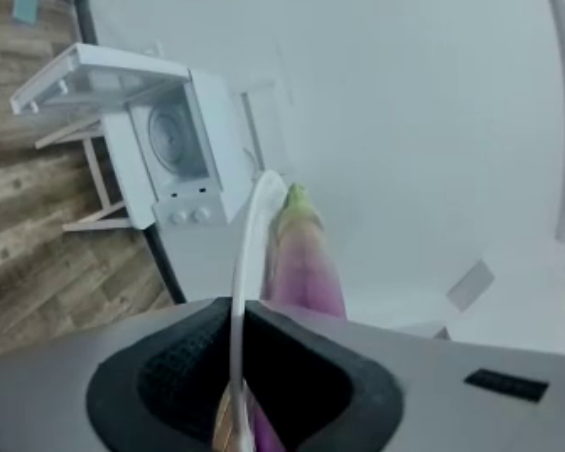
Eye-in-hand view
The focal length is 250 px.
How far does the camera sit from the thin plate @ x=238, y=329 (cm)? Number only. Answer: 10.3
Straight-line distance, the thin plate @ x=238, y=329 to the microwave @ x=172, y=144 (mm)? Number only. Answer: 822
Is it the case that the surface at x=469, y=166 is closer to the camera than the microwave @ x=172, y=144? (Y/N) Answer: N
